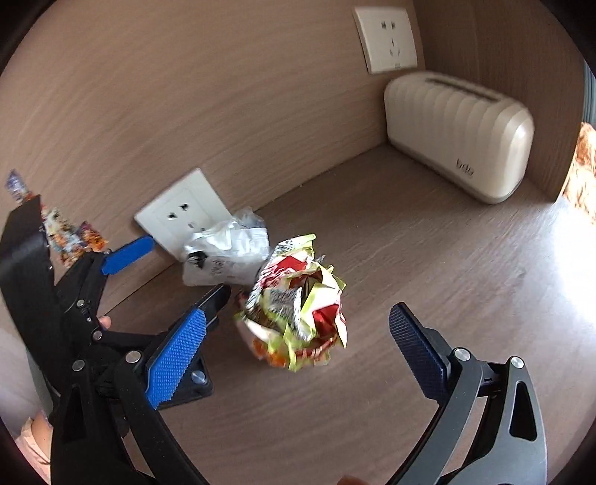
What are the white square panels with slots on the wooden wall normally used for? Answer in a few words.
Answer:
Plugging in electrical devices
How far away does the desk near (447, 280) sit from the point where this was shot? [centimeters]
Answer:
14.9 centimeters
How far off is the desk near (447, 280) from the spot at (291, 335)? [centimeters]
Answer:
12.7 centimeters
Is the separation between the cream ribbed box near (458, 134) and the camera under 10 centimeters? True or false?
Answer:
False
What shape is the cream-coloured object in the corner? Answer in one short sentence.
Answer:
It is an oblong box with rounded corners.
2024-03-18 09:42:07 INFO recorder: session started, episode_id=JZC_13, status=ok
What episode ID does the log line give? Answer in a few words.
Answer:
JZC_13
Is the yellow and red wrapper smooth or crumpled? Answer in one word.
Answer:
Crumpled
